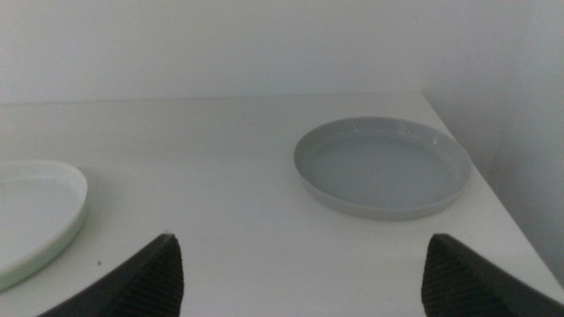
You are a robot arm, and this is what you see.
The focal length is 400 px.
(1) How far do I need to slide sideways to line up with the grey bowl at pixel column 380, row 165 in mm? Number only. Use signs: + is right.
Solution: 100
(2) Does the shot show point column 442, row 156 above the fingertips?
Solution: yes
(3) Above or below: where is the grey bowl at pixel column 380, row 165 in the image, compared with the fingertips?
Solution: above
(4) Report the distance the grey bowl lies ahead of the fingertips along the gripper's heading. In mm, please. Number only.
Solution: 311
